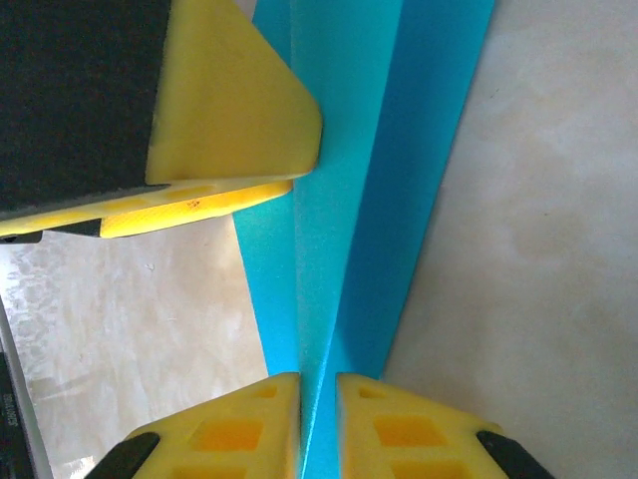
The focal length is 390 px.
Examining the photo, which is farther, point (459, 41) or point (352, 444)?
point (459, 41)

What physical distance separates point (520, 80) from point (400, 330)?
6.0 centimetres

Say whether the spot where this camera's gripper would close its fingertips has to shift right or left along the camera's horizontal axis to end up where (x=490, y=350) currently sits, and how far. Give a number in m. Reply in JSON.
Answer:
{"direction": "right", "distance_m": 0.034}

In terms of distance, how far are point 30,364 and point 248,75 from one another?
37.0 centimetres

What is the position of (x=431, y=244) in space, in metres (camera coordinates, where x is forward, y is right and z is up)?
(0.089, 0.025, 0.000)

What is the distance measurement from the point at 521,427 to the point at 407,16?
0.273 ft

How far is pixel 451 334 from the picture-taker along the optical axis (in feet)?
0.277

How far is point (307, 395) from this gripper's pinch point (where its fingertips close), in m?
0.004

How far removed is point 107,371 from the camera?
21.2 centimetres

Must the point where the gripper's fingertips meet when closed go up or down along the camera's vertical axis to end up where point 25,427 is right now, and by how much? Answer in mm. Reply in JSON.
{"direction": "down", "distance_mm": 116}

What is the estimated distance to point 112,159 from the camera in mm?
56

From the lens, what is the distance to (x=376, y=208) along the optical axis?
0.085m

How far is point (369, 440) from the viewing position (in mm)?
62

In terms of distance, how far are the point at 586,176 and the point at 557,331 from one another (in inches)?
1.12

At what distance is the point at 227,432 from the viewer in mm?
70

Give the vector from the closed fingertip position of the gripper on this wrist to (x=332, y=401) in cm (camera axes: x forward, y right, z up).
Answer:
(-0.1, 0.2, -0.2)

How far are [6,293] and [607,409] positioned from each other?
52.8cm

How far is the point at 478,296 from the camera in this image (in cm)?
8.1

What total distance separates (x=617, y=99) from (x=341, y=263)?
0.193 feet

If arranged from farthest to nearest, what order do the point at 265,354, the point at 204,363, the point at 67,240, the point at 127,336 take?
the point at 67,240, the point at 127,336, the point at 204,363, the point at 265,354

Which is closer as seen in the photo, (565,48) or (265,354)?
(565,48)

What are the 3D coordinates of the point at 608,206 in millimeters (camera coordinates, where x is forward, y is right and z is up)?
(67, 50, 7)

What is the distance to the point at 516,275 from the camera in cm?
7.6

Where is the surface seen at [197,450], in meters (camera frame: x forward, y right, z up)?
(0.060, -0.019, -0.032)

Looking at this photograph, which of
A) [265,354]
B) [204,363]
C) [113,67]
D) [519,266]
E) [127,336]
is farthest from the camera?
[127,336]

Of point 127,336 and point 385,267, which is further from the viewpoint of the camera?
point 127,336

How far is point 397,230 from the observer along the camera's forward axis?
0.088 meters
